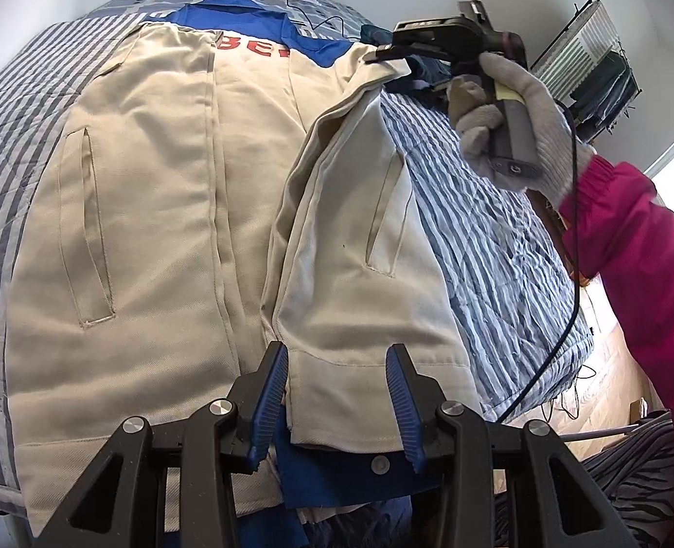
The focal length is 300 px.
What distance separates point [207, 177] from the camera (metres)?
0.187 m

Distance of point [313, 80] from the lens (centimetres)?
34.3 cm

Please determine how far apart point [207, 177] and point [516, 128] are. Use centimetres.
22.2 cm

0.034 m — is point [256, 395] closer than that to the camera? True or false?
false

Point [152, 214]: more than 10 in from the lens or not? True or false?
false

